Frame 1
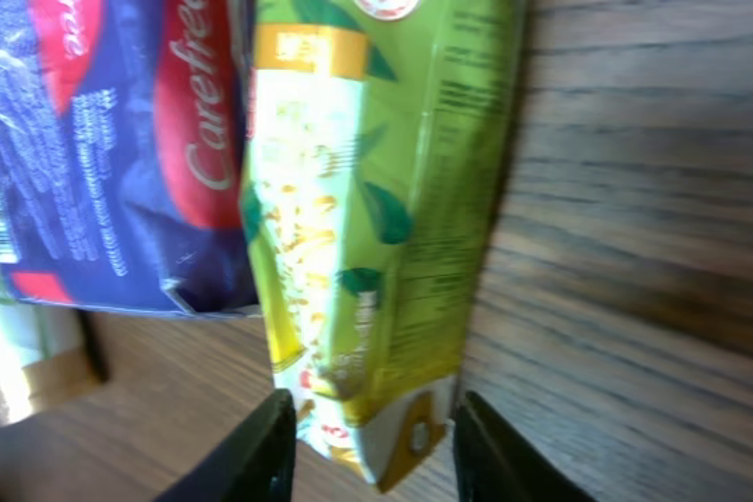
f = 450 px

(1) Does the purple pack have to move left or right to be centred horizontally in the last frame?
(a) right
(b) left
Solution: a
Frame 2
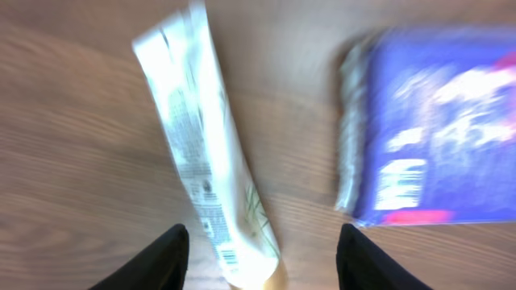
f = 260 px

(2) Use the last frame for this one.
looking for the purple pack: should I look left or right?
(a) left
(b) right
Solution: b
